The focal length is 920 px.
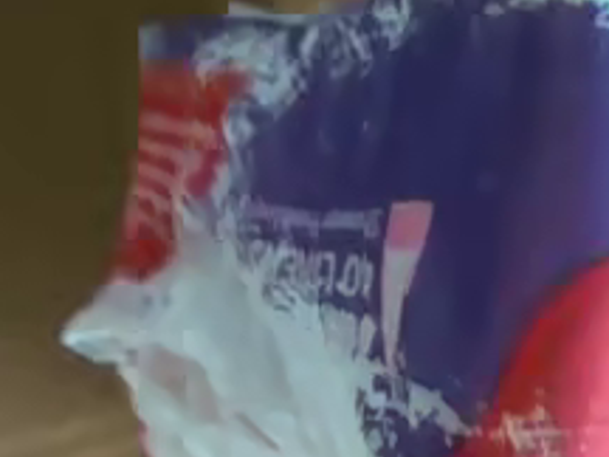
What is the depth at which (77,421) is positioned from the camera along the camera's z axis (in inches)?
10.11

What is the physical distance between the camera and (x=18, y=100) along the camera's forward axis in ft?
0.806

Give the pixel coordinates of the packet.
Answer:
(475, 308)

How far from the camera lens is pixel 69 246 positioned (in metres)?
0.250

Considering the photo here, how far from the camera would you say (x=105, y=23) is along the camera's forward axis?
0.243 metres
